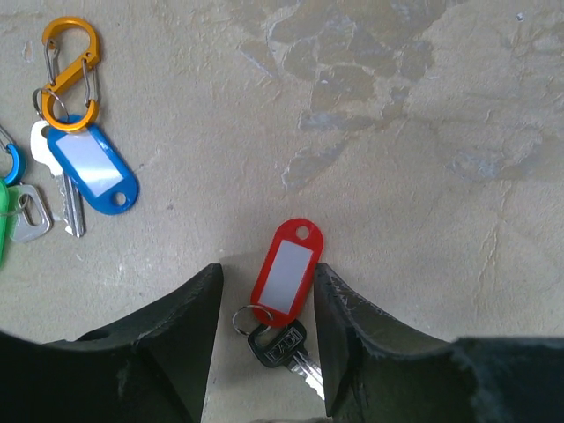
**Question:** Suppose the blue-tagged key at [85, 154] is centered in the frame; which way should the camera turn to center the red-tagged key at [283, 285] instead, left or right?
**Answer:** Right.

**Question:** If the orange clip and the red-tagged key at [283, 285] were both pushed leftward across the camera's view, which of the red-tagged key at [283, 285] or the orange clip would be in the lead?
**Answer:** The orange clip.

